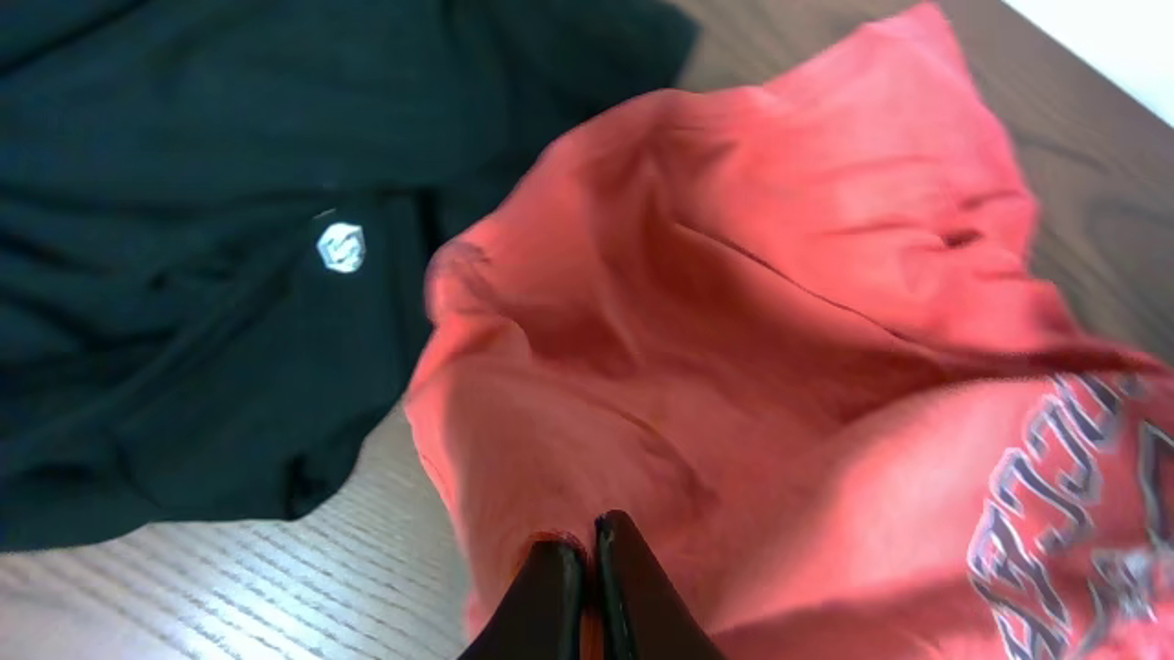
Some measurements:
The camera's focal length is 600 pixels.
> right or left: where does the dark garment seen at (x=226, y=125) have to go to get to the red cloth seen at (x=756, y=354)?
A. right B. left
A
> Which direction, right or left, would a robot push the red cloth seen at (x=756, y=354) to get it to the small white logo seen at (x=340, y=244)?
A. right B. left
B
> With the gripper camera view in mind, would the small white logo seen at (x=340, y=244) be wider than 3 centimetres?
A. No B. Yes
A
